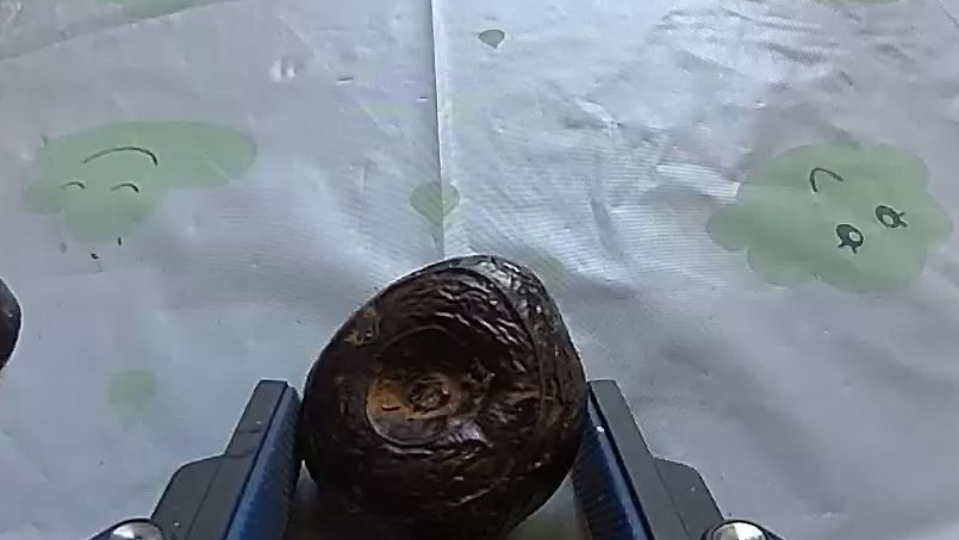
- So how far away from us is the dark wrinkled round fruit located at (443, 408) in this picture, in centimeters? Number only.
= 10.1
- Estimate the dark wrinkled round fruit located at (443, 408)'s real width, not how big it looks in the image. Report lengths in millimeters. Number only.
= 43
